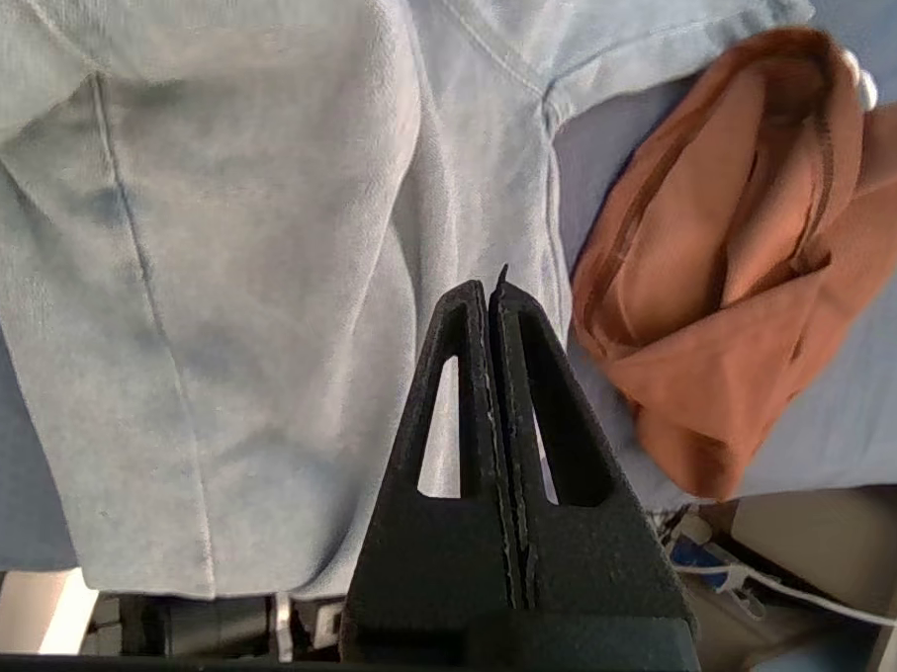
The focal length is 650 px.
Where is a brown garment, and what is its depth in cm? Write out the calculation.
Location: (742, 250)
Opposite edges: (628, 397), (856, 89)
Size in pixels = √((856 - 628)² + (397 - 89)²) = 383 px
Physical size ≈ 20.4 cm
Distance from the camera = focal length · physical size / size in pixels = 650 · 20.4 / 383 = 34.6 cm
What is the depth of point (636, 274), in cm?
36.9
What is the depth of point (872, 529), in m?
1.182
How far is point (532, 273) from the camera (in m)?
0.319
